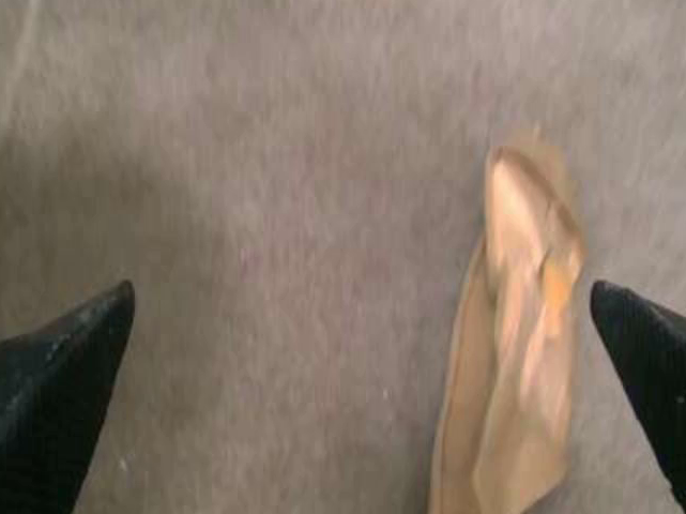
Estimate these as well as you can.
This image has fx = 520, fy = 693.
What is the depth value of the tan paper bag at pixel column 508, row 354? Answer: 26.8 cm
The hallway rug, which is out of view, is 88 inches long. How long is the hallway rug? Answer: The hallway rug is 88 inches long, according to the note given.
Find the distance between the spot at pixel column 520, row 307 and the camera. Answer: 27.5 cm
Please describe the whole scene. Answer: A crumpled tan item that looks like paper lies on a plain grey-brown surface that looks like carpet. Two dark gripper fingers reach in from the left and right edges. The picture is somewhat blurry.
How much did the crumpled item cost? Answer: I can't tell its price from the photo.
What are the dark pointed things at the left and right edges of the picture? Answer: Gripper fingers
